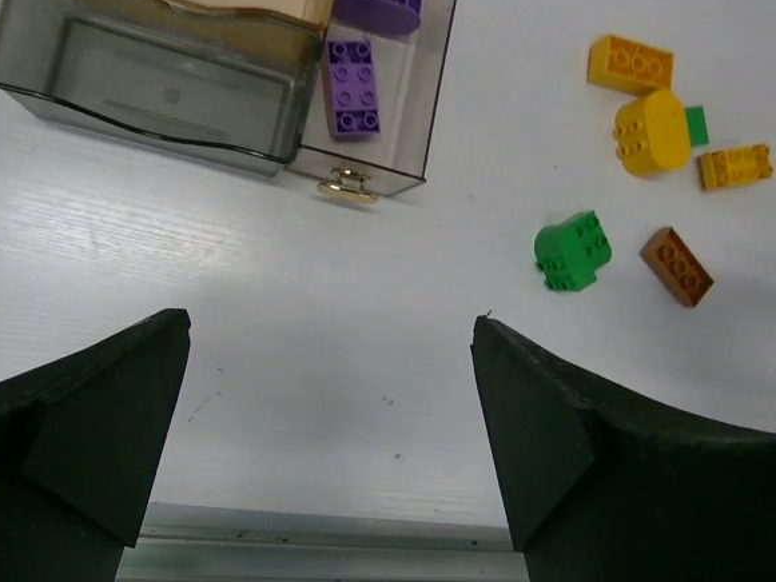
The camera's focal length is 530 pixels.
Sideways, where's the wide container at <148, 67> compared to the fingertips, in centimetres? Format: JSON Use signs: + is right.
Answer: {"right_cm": -12.4}
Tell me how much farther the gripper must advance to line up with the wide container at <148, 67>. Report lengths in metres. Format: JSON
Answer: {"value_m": 0.227}
